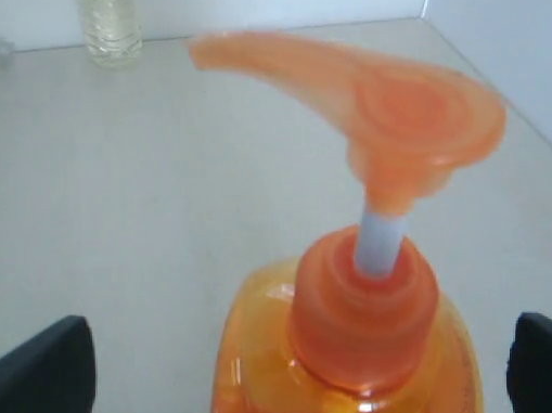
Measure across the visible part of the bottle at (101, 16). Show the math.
Actual span ≈ 5.7 cm
Opposite edges: (81, 21), (134, 10)
Span in the image = √((134 − 81)² + (21 − 10)²) = 54 px
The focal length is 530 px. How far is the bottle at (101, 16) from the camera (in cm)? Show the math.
Distance from the camera = focal length × actual span / span in the image = 530 × 5.7 / 54 = 55.9 cm
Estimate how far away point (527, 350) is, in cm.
10.0
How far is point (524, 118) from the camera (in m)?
0.627
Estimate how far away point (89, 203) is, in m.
0.465
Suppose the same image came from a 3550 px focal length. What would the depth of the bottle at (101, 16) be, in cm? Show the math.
Distance from the camera = focal length × actual span / span in the image = 3550 × 5.7 / 54 = 374.7 cm
